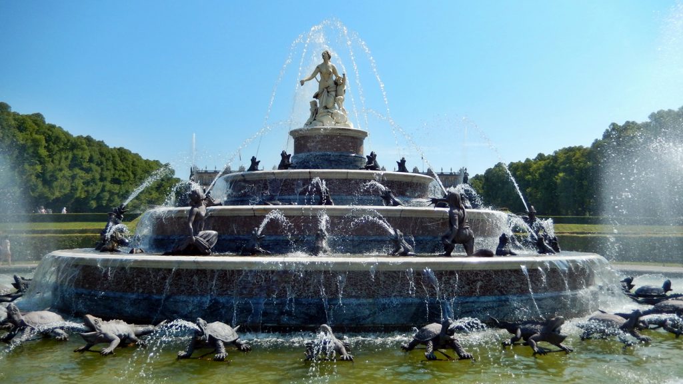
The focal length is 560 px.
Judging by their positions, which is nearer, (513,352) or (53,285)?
(513,352)

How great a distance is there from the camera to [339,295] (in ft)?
32.0

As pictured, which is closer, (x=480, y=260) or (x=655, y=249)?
(x=480, y=260)

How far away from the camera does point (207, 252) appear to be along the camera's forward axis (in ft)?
38.0

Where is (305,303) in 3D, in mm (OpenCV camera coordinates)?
(-626, 1947, 9750)

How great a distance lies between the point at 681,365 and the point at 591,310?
3720 millimetres

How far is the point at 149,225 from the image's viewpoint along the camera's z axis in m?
15.3

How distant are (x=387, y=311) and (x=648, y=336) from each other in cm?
477

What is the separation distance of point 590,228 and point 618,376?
118ft

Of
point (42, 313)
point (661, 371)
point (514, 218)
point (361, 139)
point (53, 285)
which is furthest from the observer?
point (361, 139)

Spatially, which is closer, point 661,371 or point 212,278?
point 661,371

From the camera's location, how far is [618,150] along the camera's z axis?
183ft

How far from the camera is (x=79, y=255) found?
440 inches

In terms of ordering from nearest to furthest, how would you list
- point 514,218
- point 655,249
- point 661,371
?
point 661,371 → point 514,218 → point 655,249

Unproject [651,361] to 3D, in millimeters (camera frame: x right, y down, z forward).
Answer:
(4620, 2516, 8273)

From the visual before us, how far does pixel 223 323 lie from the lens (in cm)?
933

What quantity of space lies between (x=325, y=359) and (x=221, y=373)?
1493 millimetres

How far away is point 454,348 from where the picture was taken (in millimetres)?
8250

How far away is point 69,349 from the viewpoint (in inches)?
345

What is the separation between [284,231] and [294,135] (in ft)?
27.1

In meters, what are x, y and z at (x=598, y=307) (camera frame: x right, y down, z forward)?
(5.77, 2.58, 12.48)

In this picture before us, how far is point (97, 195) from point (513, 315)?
6949 cm

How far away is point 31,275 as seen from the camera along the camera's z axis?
2030 cm
